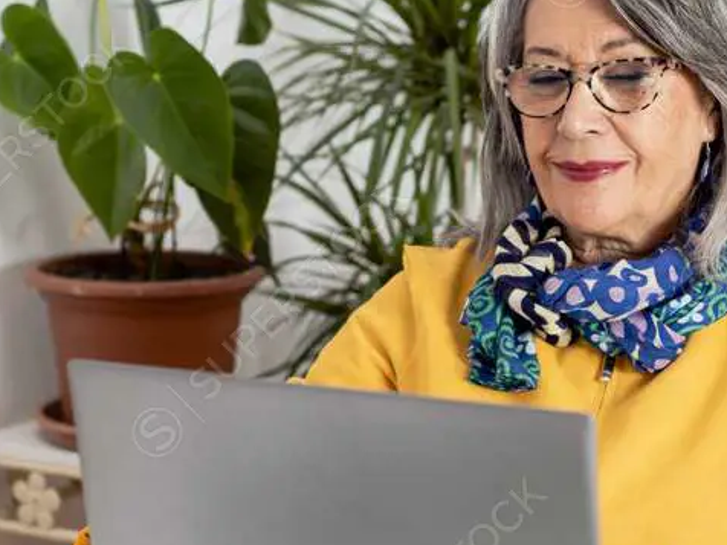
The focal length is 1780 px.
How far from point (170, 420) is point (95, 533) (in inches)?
5.1

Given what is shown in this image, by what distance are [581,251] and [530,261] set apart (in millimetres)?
95

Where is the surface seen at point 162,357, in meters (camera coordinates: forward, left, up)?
(2.91, 0.33, -0.14)

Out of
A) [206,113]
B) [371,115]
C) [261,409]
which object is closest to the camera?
[261,409]

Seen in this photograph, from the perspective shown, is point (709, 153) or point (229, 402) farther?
point (709, 153)

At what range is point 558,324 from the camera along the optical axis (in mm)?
1842

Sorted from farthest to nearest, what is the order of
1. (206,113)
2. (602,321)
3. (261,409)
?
(206,113) > (602,321) > (261,409)

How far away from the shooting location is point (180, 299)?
289cm

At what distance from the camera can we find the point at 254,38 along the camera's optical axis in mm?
3020

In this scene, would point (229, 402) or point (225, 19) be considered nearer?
point (229, 402)

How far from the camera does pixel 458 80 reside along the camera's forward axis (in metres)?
2.78

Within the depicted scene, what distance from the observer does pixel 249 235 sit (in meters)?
2.91

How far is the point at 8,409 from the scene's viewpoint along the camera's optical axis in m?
3.08

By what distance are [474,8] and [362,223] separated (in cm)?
39

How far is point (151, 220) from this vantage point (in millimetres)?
3131

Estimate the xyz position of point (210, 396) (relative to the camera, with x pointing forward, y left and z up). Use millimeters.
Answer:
(1167, 101, -81)

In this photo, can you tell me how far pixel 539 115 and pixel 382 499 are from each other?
0.80 m

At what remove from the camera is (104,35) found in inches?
115

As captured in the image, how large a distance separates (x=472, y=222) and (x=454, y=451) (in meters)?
1.01

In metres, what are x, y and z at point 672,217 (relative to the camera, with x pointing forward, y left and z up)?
(1.92, -0.33, 0.06)

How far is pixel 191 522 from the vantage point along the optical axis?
122 centimetres

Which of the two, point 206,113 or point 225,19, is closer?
point 206,113

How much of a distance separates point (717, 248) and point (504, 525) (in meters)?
0.79
